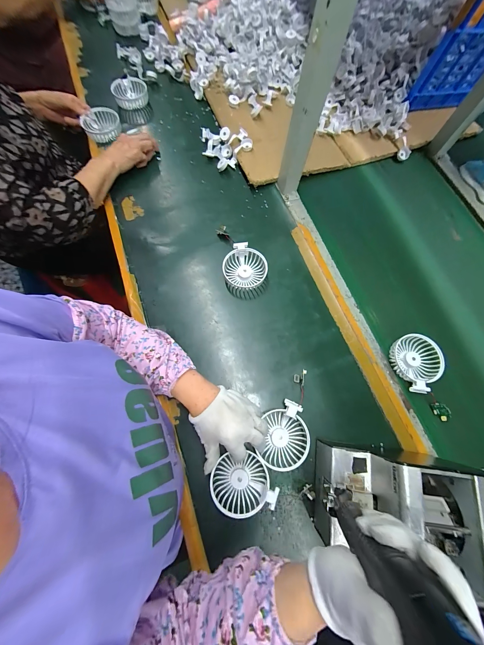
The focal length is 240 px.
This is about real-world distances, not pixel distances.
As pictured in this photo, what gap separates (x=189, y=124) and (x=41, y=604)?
85.9 centimetres

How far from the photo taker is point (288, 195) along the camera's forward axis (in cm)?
58.2

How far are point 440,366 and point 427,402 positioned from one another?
7.0 centimetres

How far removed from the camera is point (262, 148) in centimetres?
61.7

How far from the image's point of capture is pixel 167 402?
429mm

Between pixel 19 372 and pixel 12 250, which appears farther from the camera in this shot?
pixel 12 250

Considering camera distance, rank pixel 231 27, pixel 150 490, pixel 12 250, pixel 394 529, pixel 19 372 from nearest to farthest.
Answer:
pixel 394 529, pixel 19 372, pixel 150 490, pixel 12 250, pixel 231 27

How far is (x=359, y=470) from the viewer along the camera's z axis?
33.6cm

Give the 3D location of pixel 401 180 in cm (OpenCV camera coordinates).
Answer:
(40.8, -36.3, 62.4)

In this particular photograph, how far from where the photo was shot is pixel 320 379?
446mm

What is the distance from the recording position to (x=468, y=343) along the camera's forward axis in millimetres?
534

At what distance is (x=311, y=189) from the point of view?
624 mm

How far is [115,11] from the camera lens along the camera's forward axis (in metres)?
0.671

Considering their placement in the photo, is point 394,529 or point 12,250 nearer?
point 394,529

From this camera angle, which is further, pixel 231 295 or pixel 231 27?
pixel 231 27

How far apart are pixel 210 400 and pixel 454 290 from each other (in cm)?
61.2

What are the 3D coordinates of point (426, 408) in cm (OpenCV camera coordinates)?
(33.2, 15.5, 44.1)

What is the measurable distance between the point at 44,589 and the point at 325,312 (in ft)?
1.621

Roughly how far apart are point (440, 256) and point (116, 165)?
77.3 centimetres

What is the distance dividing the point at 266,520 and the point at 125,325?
1.275 ft

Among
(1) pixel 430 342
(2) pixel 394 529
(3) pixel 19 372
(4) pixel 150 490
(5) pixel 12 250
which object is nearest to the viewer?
(2) pixel 394 529

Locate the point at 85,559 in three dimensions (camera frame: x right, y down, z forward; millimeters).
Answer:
(-117, 178, 184)

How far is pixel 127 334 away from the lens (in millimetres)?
404
